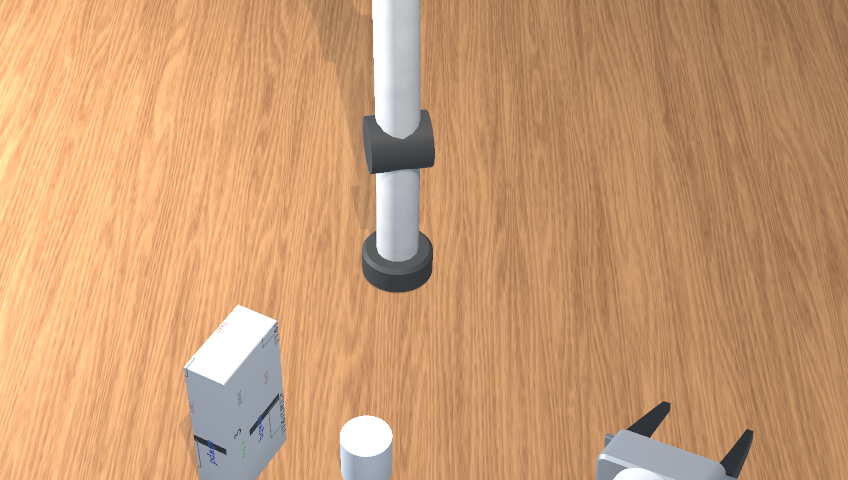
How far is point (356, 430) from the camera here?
1347 mm

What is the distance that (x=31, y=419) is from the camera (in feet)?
4.646

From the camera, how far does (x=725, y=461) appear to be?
118.9cm

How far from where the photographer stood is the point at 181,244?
160.1cm

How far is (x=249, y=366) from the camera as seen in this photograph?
126.4cm

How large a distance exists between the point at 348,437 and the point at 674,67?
770 millimetres

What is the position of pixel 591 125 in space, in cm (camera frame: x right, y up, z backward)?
(20.7, 14.2, -176.8)

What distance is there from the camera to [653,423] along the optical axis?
124.2 cm

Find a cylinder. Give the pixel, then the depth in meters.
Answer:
(366, 449), 1.331 meters

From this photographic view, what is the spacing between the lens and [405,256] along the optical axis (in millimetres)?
1535

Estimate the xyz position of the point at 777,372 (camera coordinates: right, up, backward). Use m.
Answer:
(0.366, -0.137, -1.479)

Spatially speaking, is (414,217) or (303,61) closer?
(414,217)

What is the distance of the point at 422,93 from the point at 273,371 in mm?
596

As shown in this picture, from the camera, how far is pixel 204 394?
4.116 feet

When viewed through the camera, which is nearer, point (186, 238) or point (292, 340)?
point (292, 340)

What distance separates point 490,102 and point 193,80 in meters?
0.379

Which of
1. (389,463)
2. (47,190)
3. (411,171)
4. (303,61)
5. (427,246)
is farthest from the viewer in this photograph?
(303,61)

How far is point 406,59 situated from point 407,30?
0.031 metres
